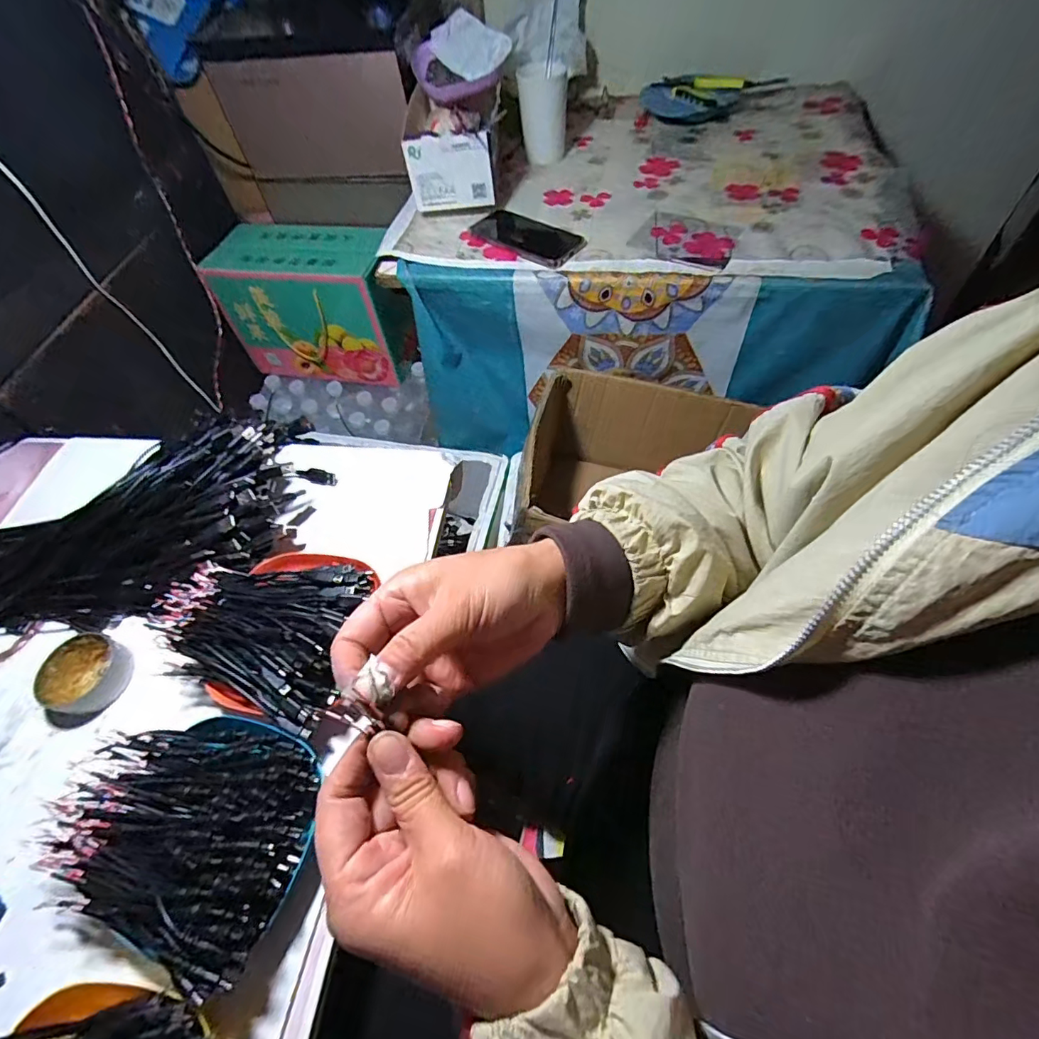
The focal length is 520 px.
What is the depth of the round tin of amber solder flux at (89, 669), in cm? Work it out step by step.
Opposite edges: (35, 676), (132, 676)
Actual size ≈ 8.4 cm
Size in the image = 132 − 35 = 97 px
Distance = focal length × actual size ÷ size in the image = 520 × 8.4 ÷ 97 = 45.0 cm
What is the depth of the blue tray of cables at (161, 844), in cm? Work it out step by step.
Opposite edges: (273, 726), (117, 938)
Actual size ≈ 18.2 cm
Size in the image = √((273 − 117)² + (938 − 726)²) = 263 px
Distance = focal length × actual size ÷ size in the image = 520 × 18.2 ÷ 263 = 36.0 cm
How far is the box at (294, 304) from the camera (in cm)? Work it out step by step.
Opposite edges: (217, 304), (410, 304)
Actual size ≈ 37.0 cm
Size in the image = 410 − 217 = 193 px
Distance = focal length × actual size ÷ size in the image = 520 × 37.0 ÷ 193 = 99.7 cm
